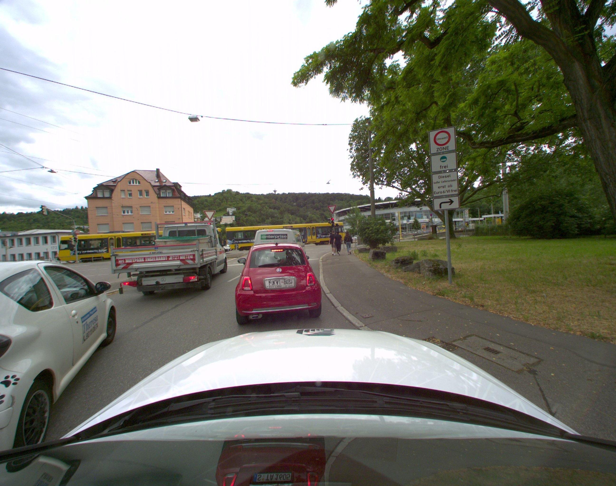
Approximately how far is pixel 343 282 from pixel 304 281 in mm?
3291

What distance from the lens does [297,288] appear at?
13.8 ft

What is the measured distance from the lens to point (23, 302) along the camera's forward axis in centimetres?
181

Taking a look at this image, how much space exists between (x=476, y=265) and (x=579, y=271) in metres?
2.33

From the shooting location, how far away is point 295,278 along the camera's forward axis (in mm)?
4223

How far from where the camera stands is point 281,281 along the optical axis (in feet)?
13.7

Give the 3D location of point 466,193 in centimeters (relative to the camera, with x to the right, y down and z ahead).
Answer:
(1588, -492, 2377)

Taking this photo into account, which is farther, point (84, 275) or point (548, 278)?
point (548, 278)

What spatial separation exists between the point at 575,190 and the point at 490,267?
129 feet

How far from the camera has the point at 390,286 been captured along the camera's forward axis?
6.38m

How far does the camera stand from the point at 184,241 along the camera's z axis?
320 inches

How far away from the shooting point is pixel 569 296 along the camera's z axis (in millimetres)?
4195

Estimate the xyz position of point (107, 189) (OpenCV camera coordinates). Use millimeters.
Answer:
(-38898, -9755, 43719)

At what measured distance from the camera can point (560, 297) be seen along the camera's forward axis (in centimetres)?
426

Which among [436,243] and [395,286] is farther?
[436,243]

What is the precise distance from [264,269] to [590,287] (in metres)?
6.52

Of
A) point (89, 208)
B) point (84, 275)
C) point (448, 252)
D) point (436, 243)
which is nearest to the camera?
point (84, 275)

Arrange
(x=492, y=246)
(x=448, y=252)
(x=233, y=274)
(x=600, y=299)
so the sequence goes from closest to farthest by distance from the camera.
1. (x=600, y=299)
2. (x=233, y=274)
3. (x=448, y=252)
4. (x=492, y=246)

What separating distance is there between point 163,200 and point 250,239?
85.8 ft

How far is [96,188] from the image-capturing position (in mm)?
43098

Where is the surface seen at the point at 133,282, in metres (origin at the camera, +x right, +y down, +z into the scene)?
(-4.80, 1.08, 6.19)

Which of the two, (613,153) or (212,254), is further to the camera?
(212,254)

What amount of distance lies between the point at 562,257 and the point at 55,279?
12.9 metres
